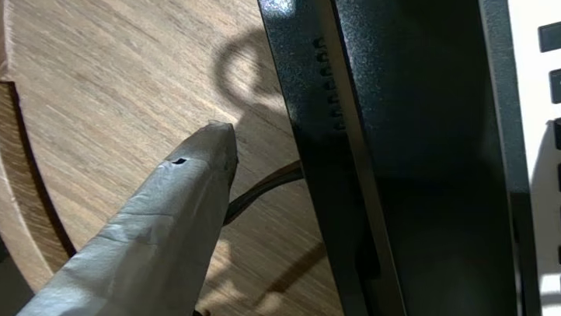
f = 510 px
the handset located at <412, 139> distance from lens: 4.8 in
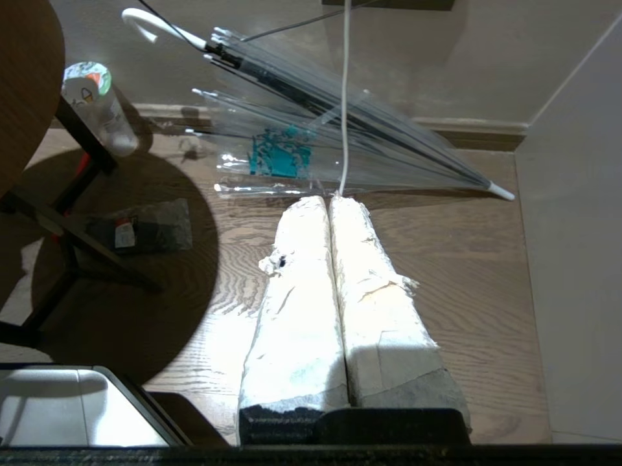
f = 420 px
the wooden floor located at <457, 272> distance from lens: 31.0 in
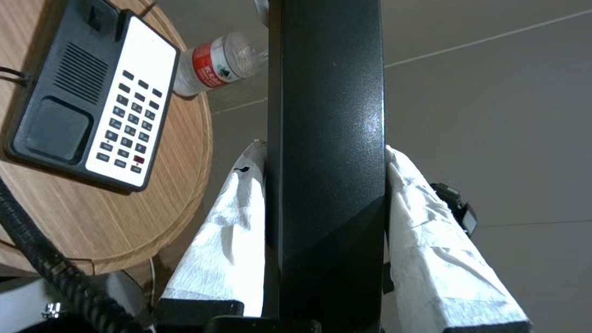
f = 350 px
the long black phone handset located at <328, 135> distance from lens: 3.7 in
